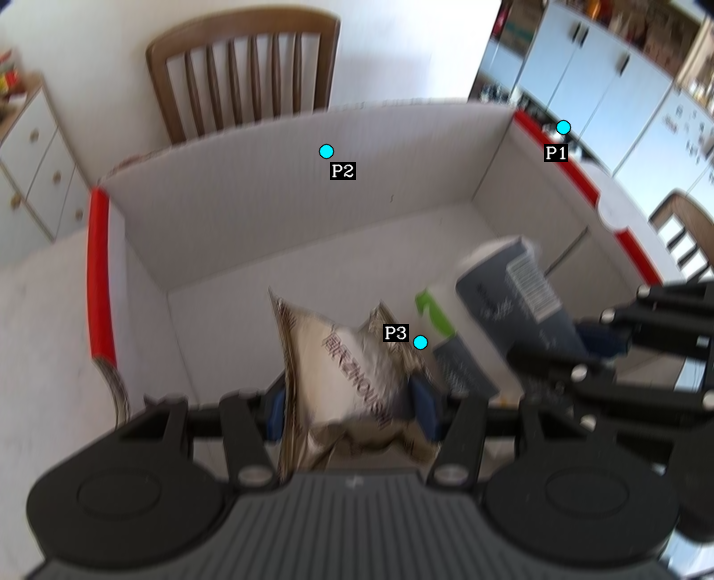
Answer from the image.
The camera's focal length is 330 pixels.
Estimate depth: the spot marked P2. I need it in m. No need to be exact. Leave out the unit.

0.18

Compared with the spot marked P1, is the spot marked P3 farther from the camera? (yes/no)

no

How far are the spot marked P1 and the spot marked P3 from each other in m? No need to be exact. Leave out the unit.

2.37

